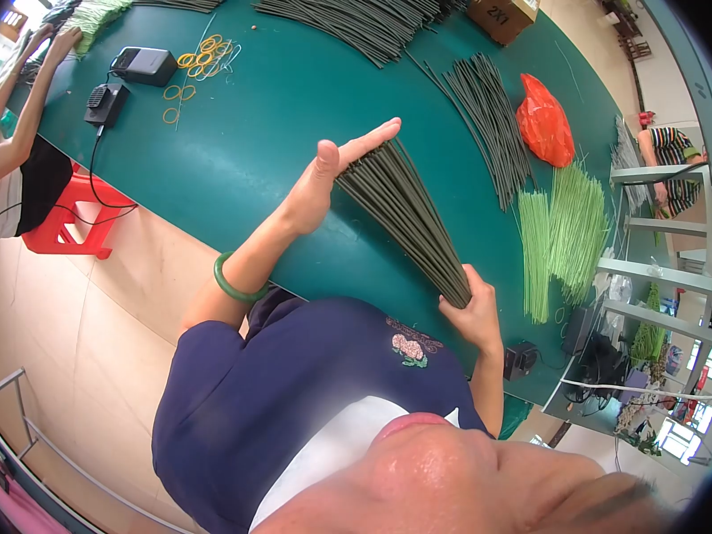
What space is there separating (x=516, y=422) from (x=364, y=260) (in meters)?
0.751

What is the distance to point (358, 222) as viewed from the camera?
410mm

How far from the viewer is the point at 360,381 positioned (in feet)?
0.759

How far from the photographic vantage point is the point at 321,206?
0.257 m

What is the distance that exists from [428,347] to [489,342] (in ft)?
0.375

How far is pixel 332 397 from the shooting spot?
0.672 feet

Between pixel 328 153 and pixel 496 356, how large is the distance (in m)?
0.361

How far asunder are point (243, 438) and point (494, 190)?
518 millimetres

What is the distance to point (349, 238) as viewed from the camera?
0.406 meters

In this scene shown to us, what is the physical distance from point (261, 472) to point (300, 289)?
0.974ft

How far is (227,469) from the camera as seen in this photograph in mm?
120

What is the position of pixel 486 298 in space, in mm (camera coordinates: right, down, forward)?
(184, 44, 353)

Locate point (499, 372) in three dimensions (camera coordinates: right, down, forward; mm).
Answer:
(229, 165, 368)

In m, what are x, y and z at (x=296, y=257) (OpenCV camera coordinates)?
(-0.088, -0.014, 0.400)

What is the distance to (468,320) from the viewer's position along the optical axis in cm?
36.0

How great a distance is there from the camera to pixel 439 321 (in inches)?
18.31

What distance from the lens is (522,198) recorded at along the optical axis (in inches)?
18.34

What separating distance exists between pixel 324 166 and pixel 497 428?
484 mm
